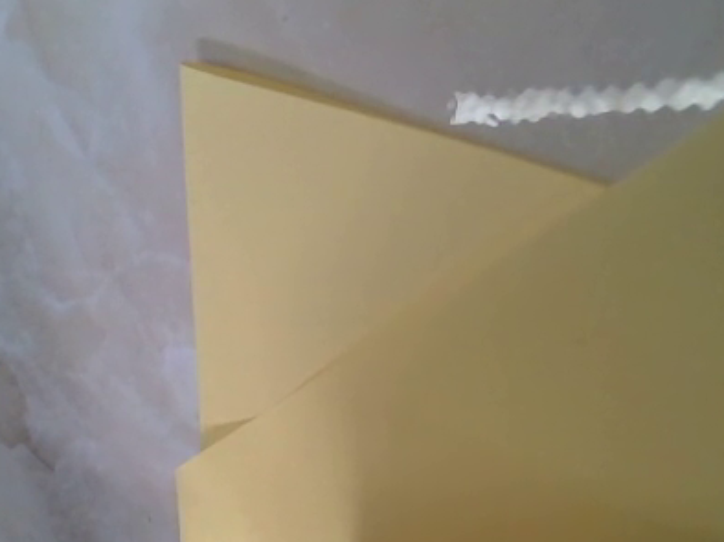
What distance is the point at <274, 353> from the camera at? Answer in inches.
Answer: roughly 3 inches
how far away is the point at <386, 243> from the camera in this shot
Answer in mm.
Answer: roughly 69 millimetres
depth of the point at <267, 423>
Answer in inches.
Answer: roughly 4 inches
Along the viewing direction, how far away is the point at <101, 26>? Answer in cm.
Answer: roughly 9 centimetres
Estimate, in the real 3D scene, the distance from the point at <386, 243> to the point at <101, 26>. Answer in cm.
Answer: roughly 5 centimetres
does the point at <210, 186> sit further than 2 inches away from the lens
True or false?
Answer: true
